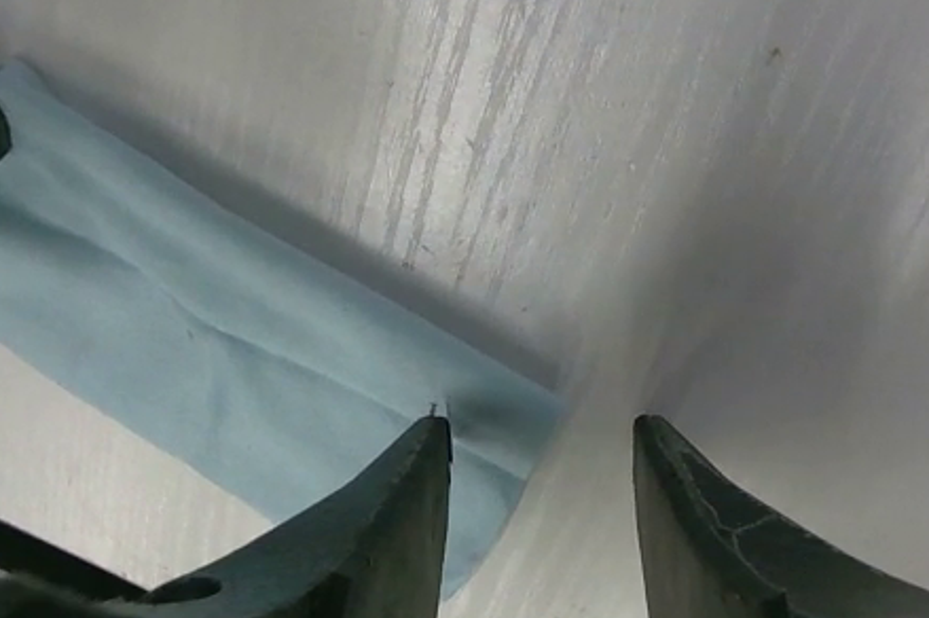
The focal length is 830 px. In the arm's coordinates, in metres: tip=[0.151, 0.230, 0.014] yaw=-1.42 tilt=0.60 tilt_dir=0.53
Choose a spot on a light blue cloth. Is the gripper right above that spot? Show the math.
Light blue cloth: at (229, 348)
Going straight down, the gripper lands at: (549, 420)
Gap right in the image: about -0.067 m
Gap up in the image: about 0.008 m
Image right, in the arm's axes = (cos(yaw), sin(yaw)) = (cos(-1.42), sin(-1.42)) = (0.150, -0.989)
Image up, in the arm's axes = (-sin(yaw), cos(yaw)) = (0.989, 0.150)
Move = gap right * image right + gap up * image up = -0.067 * (0.150, -0.989) + 0.008 * (0.989, 0.150) = (-0.002, 0.067) m
New position = tip + move = (0.151, 0.230) + (-0.002, 0.067) = (0.149, 0.297) m
Distance to move = sqrt((-0.002)^2 + 0.067^2) = 0.067 m
Lined up (within 0.02 m)? 0.067 >= 0.02, so no
